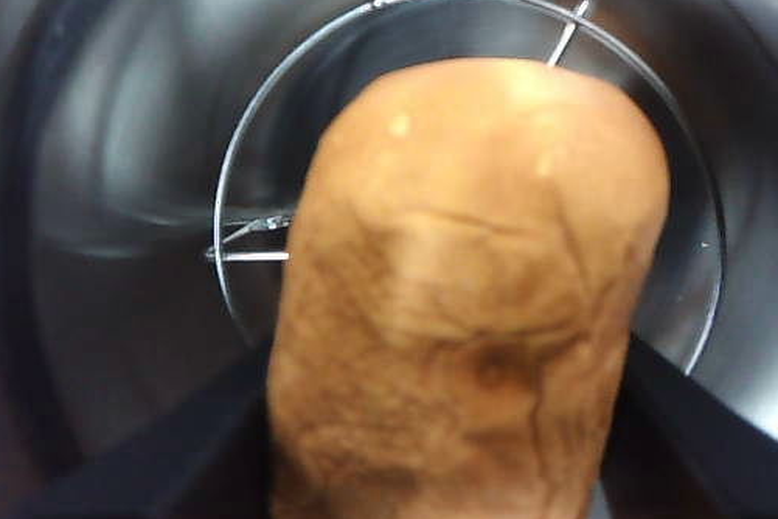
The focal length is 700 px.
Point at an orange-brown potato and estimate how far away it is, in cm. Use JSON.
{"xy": [463, 305], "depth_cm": 7.8}
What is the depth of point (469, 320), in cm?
7.8
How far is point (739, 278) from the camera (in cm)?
13.4
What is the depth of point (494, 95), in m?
0.085
